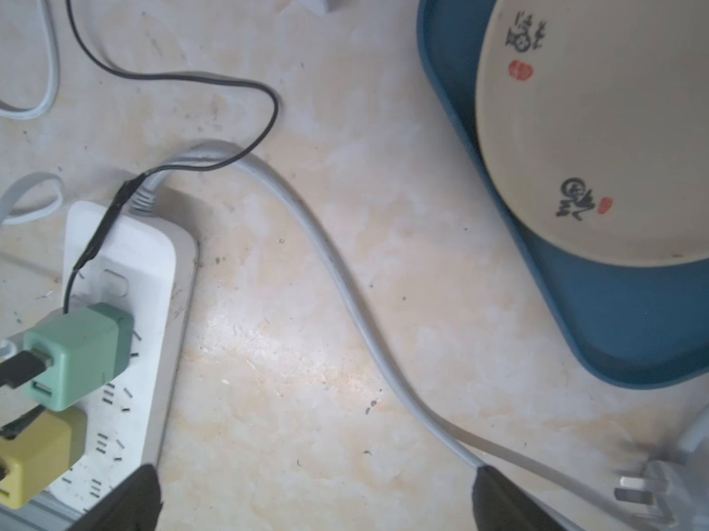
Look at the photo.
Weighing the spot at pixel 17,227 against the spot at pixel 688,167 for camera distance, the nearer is the spot at pixel 688,167.
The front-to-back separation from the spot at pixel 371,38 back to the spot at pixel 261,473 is 2.3 inches.
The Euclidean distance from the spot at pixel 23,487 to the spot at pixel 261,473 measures 5.6 inches.
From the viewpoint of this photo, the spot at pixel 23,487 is 6.2 inches away.
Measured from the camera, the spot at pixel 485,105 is 6.0 inches away.
